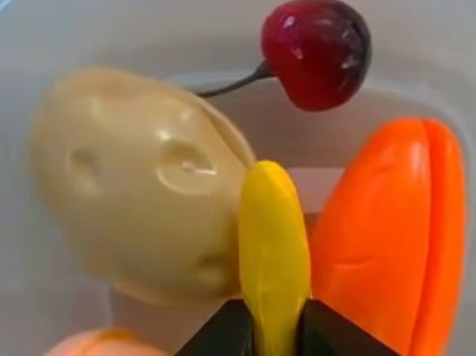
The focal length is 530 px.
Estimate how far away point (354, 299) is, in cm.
10.7
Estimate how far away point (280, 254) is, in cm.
9.8
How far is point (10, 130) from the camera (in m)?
0.138
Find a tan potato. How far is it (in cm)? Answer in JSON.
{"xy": [142, 158], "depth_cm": 9.5}
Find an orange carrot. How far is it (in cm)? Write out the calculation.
Position in the image: (369, 241)
Edge pixels: (316, 229), (428, 238)
Size in pixels = √((428 − 316)² + (238 − 229)²) = 112 px
Real size ≈ 2.3 cm
Depth = focal length × real size / size in pixels = 530 × 2.3 / 112 = 10.9 cm
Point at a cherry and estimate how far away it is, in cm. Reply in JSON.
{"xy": [315, 43], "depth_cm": 10.7}
